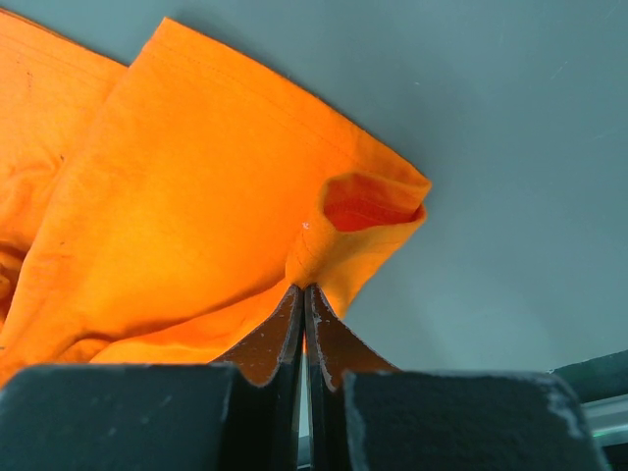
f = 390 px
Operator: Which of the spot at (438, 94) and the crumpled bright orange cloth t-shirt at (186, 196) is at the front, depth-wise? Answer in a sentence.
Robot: Of the spot at (438, 94) and the crumpled bright orange cloth t-shirt at (186, 196), the shallower in depth is the spot at (438, 94).
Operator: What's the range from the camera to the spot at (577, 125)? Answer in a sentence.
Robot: Seen from the camera, the spot at (577, 125) lies at a depth of 154 mm.
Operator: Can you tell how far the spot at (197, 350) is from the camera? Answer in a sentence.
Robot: From the viewpoint of this photo, the spot at (197, 350) is 247 mm away.
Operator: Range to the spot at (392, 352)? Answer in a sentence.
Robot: From where the picture was taken, the spot at (392, 352) is about 224 mm away.
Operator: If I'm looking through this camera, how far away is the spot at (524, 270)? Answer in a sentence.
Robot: The distance between the camera and the spot at (524, 270) comes out to 181 mm.
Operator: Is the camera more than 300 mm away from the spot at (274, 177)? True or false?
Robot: false
